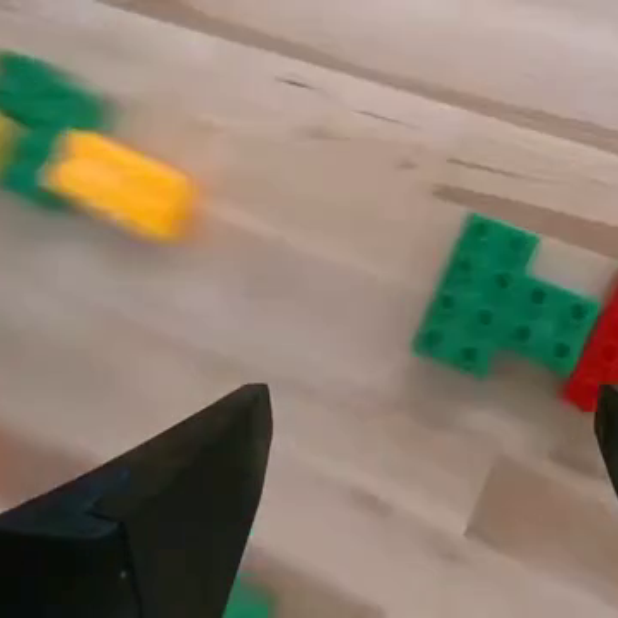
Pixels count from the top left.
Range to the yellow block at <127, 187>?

around 26.7 cm

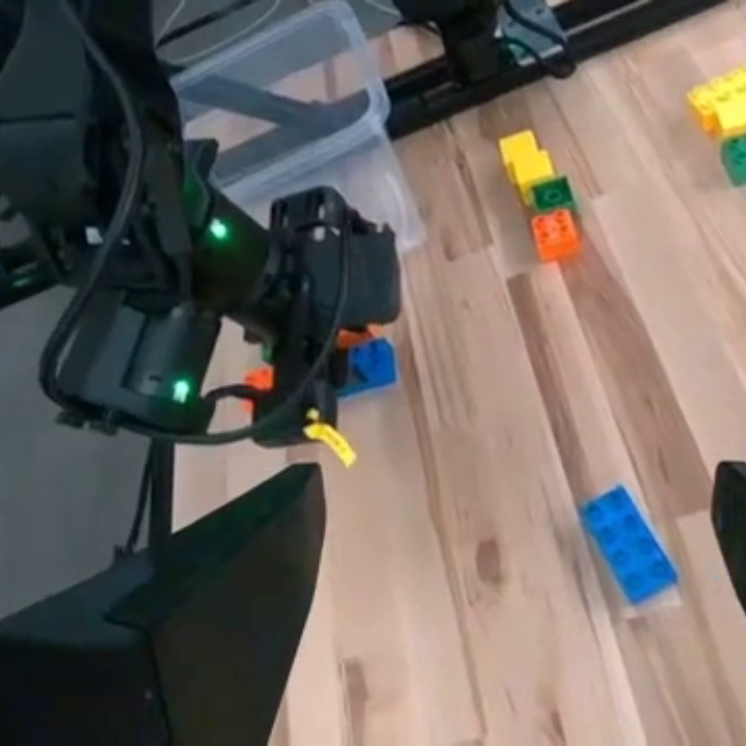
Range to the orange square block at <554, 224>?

around 54.1 cm

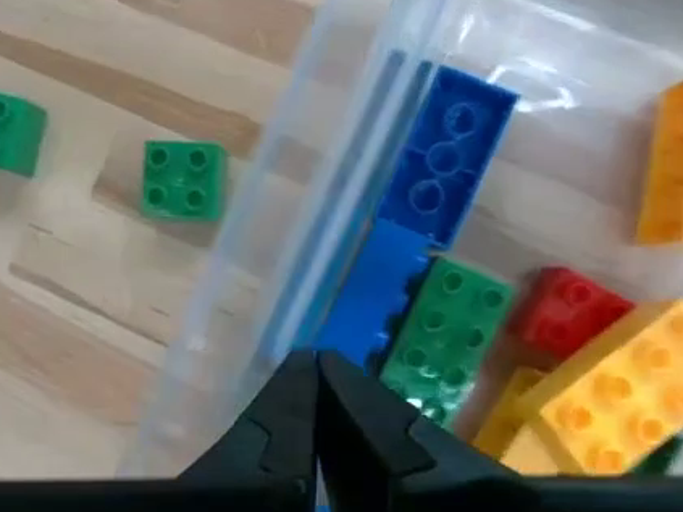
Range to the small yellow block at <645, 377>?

around 17.5 cm

